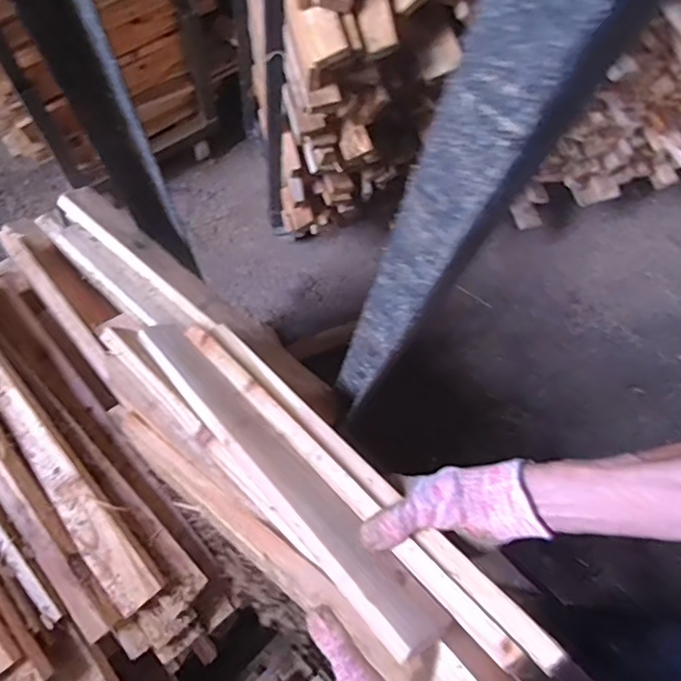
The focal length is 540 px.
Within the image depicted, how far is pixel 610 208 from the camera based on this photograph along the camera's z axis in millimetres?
1793

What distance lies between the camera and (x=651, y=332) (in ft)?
5.52

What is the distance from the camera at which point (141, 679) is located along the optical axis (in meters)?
0.84

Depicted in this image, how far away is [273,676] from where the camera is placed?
2.802 feet

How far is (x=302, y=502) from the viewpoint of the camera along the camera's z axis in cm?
49.1

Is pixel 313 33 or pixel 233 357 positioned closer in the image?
pixel 233 357

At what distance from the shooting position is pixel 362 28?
0.81m

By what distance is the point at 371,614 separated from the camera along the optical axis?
420 mm

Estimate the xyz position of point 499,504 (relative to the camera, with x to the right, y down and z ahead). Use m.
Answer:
(0.127, 0.133, 0.455)

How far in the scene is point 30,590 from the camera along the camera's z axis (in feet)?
1.92

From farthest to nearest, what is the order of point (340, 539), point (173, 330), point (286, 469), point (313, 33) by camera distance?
point (313, 33) → point (173, 330) → point (286, 469) → point (340, 539)

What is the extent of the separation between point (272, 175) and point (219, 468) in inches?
36.34

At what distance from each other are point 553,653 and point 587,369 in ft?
4.33

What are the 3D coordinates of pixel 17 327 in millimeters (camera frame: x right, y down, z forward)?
(-442, -18, 714)

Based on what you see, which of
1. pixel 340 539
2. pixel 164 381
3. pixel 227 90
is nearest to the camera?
pixel 340 539

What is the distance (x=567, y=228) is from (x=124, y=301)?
1399 millimetres

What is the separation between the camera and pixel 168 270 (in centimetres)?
75.2

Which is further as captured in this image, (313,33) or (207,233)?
(207,233)

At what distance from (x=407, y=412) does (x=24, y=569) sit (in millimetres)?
1075

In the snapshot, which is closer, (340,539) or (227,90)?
(340,539)

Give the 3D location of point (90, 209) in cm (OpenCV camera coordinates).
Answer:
(-35.8, -18.7, 75.1)

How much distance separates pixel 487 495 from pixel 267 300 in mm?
1197

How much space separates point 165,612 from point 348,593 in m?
0.28
